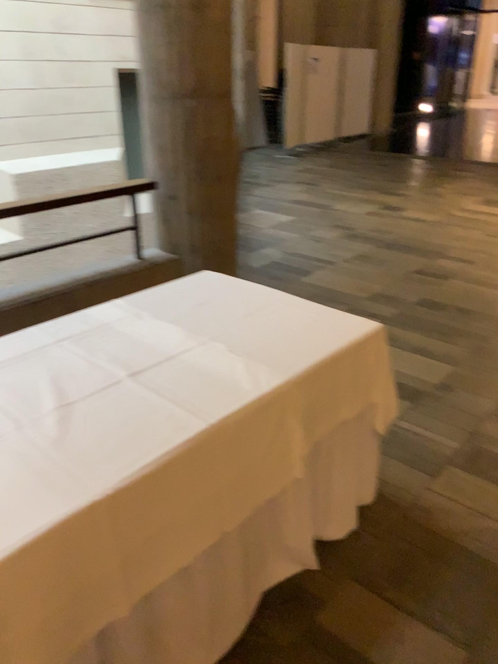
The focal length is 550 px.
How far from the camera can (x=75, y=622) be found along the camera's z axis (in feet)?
3.70

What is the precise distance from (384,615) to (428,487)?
63 centimetres

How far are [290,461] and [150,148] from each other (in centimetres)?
212

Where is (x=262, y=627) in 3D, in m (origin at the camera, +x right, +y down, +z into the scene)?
(0.04, 0.90, 1.63)

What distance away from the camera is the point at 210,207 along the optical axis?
3371mm

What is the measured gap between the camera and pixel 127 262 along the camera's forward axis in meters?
3.29

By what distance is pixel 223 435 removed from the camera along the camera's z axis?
139 cm

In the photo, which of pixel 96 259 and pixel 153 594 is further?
pixel 96 259

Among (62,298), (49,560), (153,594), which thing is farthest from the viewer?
(62,298)

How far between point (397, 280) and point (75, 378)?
128 inches

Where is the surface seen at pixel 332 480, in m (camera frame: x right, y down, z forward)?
(0.30, 0.55, 1.95)

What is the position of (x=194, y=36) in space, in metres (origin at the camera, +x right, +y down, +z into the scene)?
(-0.28, -1.52, 2.90)

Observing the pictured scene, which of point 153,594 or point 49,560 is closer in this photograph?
point 49,560

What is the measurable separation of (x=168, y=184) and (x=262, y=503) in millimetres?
2109

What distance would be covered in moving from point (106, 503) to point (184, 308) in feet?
3.02

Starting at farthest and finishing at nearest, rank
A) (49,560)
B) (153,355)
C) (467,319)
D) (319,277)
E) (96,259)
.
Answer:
(319,277) > (467,319) > (96,259) > (153,355) > (49,560)

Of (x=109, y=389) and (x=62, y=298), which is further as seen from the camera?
(x=62, y=298)

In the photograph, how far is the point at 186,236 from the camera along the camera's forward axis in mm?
3330

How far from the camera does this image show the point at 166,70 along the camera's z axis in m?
2.92

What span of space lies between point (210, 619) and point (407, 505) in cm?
91

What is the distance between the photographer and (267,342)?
171cm

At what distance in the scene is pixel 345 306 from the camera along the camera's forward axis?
12.7 feet

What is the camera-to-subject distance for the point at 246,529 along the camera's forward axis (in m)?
1.63
